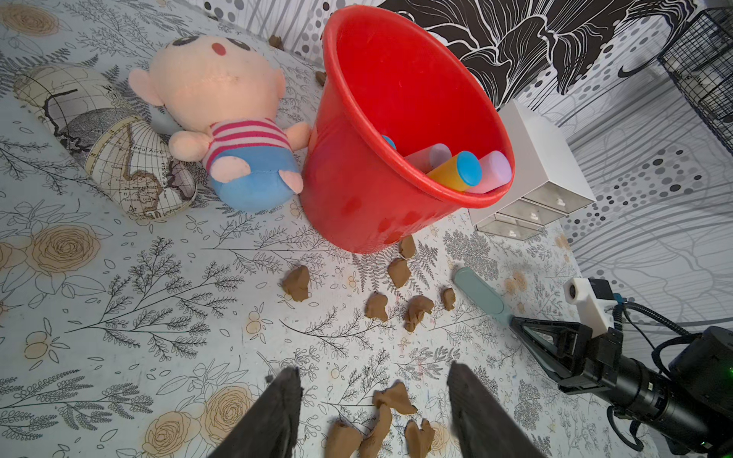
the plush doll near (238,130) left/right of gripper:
left
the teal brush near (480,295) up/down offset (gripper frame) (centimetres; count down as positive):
19.2
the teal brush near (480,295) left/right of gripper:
right
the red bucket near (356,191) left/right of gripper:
left
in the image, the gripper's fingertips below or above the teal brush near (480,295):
below
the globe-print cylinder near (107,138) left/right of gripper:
left
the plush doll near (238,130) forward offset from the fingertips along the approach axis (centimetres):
19.4
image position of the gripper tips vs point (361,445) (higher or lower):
higher
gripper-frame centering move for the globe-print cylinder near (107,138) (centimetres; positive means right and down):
[-22.4, -5.5]
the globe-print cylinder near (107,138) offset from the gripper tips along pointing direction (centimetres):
16.6
